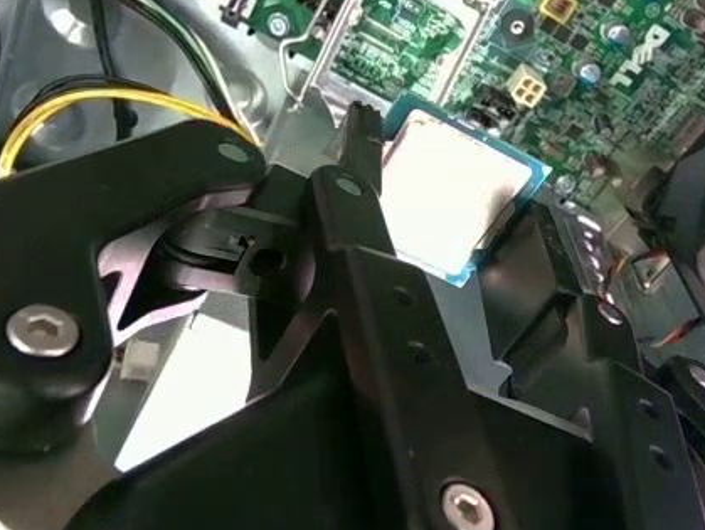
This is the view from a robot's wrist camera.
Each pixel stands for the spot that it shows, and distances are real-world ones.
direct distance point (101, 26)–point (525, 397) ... 22.1cm
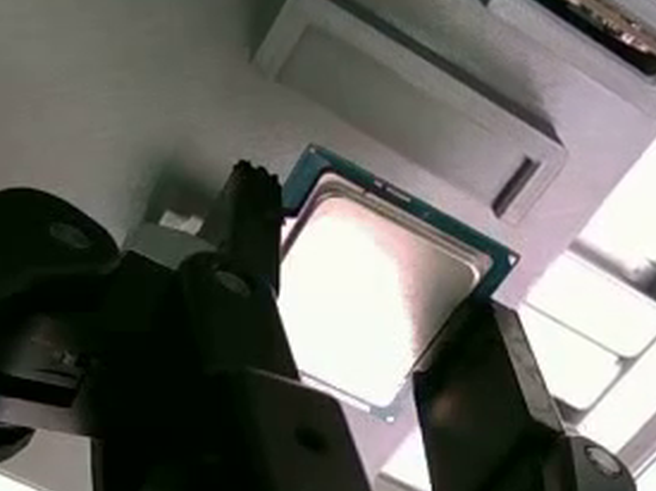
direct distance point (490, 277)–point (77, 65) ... 8.6cm
